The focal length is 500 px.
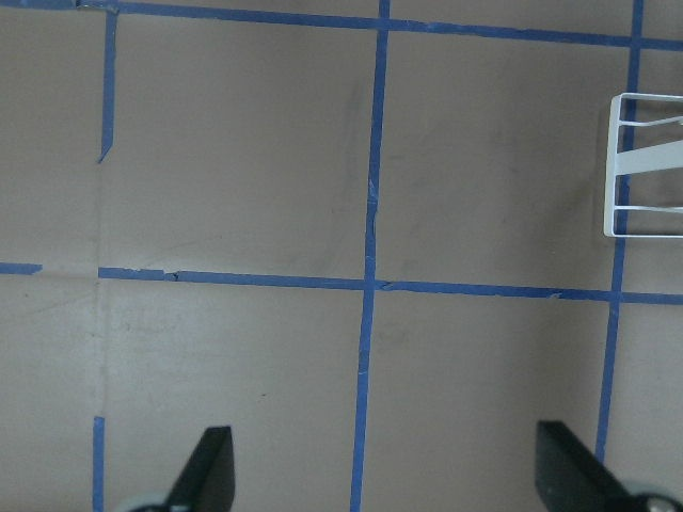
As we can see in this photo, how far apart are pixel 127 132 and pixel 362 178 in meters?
0.217

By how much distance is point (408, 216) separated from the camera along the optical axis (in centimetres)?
46.4

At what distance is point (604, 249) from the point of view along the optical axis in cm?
47.3

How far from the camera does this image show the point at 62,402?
46.5 cm

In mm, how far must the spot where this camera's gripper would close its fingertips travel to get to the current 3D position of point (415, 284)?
316

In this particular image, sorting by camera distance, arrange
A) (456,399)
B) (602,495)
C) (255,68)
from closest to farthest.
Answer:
(602,495) < (255,68) < (456,399)

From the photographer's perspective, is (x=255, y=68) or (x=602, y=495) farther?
(x=255, y=68)

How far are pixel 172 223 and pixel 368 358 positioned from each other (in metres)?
0.223

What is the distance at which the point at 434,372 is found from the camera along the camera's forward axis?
47.6 cm

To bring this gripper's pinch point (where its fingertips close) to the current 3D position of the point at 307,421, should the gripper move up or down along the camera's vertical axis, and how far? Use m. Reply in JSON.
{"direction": "down", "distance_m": 0.101}

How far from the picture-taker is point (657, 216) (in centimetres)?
47.1

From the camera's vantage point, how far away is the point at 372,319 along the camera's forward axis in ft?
1.543

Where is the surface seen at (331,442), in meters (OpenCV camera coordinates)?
(-0.012, 0.179, 0.478)

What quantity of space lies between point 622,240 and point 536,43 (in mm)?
203

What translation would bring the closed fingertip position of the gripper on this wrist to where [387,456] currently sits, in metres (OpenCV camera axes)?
(0.031, 0.136, 0.321)

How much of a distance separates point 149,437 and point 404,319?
0.876ft

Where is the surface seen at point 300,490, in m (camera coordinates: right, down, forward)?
(-0.042, 0.227, 0.480)

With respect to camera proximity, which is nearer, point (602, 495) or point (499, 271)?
point (602, 495)

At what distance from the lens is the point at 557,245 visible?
0.471m

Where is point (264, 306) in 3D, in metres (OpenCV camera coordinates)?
(-0.075, 0.047, 0.466)

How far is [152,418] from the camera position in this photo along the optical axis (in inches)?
18.49

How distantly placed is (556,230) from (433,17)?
0.749 feet

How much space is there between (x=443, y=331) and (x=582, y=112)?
242 mm

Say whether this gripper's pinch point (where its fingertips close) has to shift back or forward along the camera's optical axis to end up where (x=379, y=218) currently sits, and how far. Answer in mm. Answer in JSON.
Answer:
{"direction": "forward", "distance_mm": 303}

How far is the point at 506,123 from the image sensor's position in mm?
461

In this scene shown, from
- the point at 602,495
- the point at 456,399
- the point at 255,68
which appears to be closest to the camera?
the point at 602,495

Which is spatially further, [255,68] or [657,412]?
[657,412]
